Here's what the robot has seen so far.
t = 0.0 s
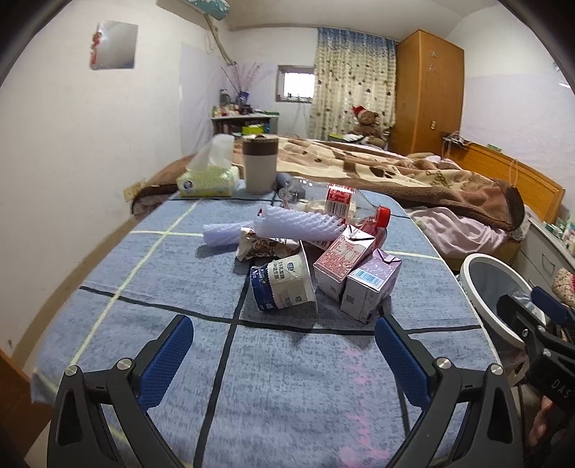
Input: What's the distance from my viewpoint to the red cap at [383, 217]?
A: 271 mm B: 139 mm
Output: A: 271 mm
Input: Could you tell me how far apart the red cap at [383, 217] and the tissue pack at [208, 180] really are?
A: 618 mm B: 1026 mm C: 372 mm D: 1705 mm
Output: C: 372 mm
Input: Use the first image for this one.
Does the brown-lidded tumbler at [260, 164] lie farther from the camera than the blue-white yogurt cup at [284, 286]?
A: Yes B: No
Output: A: Yes
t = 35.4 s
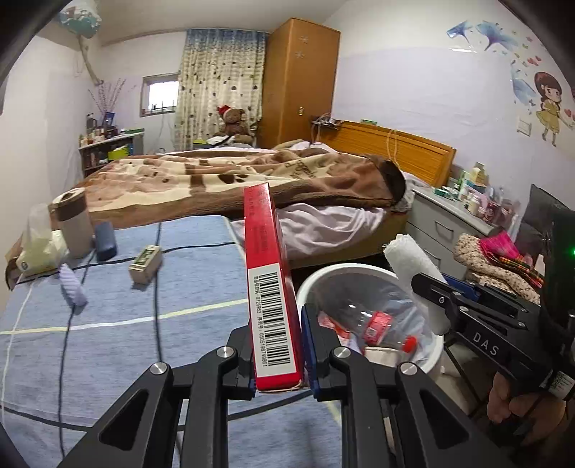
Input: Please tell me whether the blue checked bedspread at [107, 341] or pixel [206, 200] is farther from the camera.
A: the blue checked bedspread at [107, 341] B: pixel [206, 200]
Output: B: pixel [206, 200]
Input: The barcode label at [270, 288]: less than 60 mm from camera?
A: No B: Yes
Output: A: No
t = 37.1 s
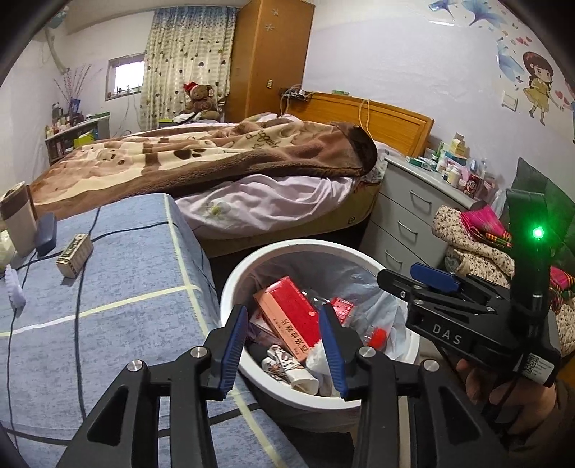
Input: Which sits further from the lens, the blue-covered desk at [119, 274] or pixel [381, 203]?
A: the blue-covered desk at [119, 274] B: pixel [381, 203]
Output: B: pixel [381, 203]
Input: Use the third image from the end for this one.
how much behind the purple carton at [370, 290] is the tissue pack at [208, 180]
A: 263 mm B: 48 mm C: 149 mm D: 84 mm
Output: A: 263 mm
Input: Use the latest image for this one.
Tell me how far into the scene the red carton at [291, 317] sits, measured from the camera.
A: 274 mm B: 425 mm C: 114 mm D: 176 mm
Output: A: 274 mm
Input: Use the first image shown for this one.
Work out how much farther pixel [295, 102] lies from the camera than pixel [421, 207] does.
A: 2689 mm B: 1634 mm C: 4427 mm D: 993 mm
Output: B: 1634 mm
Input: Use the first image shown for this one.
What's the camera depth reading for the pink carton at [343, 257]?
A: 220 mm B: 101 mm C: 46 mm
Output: A: 220 mm
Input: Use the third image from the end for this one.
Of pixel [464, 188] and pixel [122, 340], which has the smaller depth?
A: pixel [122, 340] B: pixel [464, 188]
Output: A: pixel [122, 340]
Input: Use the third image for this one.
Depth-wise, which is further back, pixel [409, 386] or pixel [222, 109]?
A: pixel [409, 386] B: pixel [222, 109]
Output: B: pixel [222, 109]
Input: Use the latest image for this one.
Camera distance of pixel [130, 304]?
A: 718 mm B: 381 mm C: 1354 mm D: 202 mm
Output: D: 202 mm
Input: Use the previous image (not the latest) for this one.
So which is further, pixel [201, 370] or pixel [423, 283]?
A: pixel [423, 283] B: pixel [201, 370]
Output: A: pixel [423, 283]
